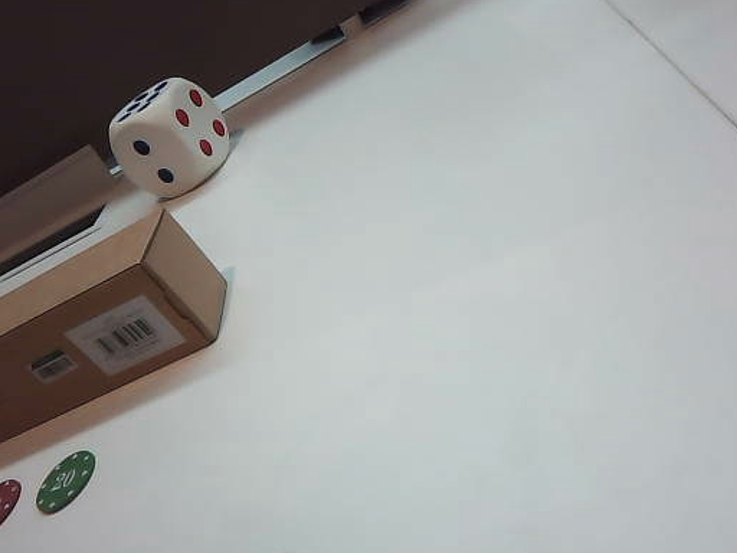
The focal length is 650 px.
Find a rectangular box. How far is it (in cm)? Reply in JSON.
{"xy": [133, 304], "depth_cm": 37.5}
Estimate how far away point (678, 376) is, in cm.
22.0
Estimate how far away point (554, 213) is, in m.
0.31
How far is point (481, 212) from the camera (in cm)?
34.7
